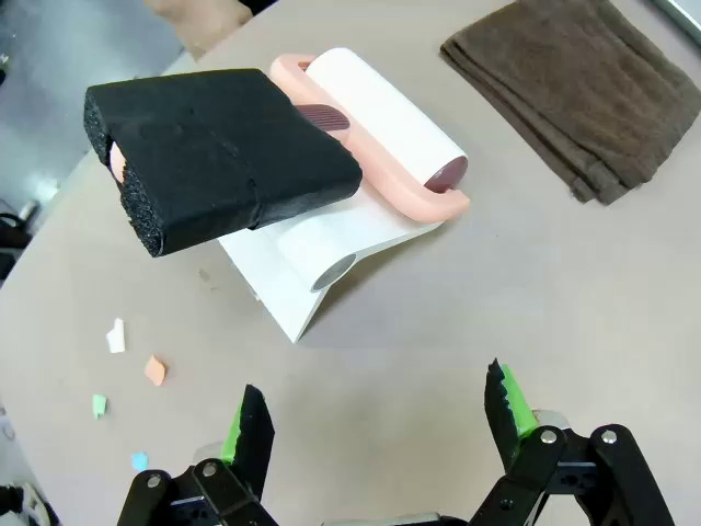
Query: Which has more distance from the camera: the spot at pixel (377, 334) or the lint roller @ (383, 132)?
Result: The spot at pixel (377, 334), by depth.
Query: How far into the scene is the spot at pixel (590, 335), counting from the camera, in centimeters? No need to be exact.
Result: I'd say 22 centimeters.
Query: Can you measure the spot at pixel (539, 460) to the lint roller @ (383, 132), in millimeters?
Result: Estimated: 162 millimeters.
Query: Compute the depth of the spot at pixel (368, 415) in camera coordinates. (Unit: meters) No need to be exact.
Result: It's about 0.23 meters away.
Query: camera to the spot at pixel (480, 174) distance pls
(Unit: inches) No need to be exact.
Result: About 9 inches from the camera.
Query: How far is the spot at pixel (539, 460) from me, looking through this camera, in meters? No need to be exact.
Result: Its depth is about 0.08 meters.
